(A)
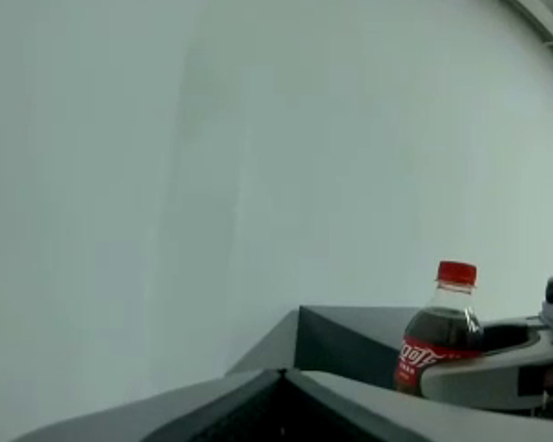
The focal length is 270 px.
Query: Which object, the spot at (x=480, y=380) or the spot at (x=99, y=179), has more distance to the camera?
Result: The spot at (x=99, y=179).
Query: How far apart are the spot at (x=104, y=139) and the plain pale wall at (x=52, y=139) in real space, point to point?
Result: 10.9 cm.
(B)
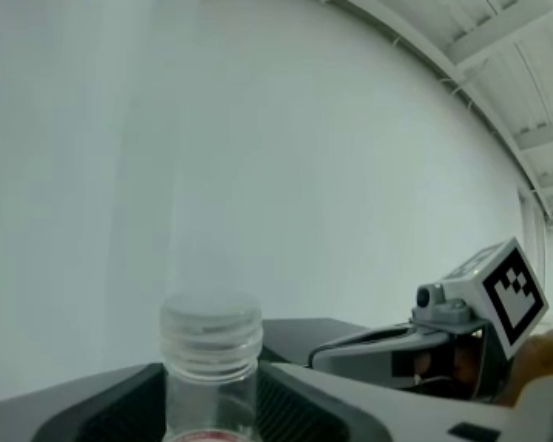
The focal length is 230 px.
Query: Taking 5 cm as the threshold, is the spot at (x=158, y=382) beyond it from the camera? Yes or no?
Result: Yes.
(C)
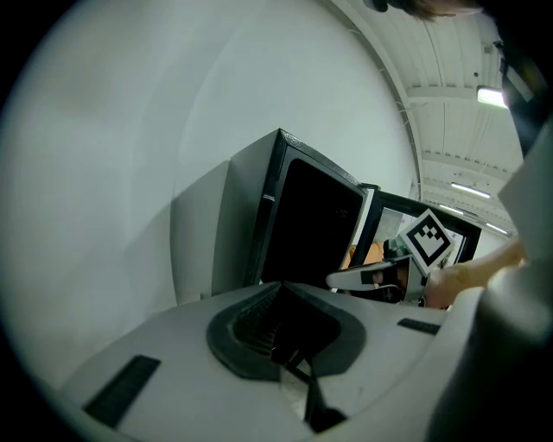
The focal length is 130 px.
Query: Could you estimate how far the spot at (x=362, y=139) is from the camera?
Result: 85.1 cm.
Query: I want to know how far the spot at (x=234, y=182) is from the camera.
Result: 35.0 cm.
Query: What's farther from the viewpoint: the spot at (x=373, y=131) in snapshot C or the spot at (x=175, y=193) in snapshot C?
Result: The spot at (x=373, y=131) in snapshot C.
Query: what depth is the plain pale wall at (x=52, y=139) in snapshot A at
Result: 43.6 cm.
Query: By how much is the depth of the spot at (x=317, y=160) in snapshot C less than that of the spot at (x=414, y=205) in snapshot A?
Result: 52.0 cm.
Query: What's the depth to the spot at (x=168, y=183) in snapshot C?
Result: 32.3 cm.
